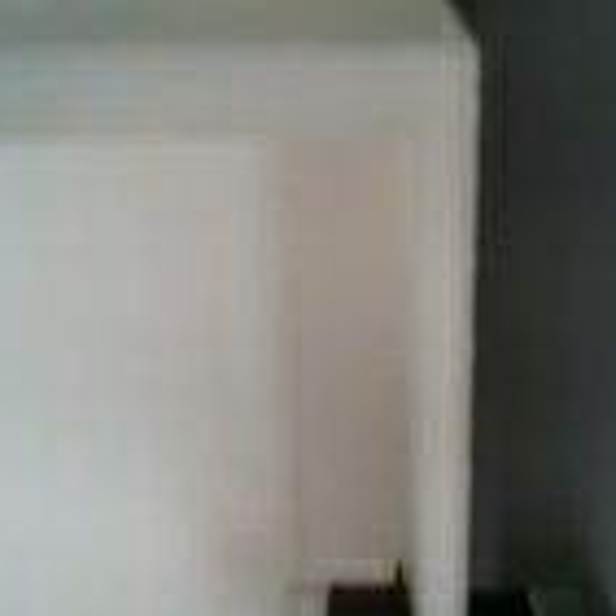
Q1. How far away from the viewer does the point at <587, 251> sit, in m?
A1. Around 0.181 metres

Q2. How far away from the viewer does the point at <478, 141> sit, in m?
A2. Around 0.177 metres

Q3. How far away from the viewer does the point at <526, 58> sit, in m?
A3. Around 0.172 metres

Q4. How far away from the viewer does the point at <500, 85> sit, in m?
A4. Around 0.174 metres

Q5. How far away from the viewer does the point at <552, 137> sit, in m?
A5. Around 0.176 metres

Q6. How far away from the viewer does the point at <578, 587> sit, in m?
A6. Around 0.201 metres

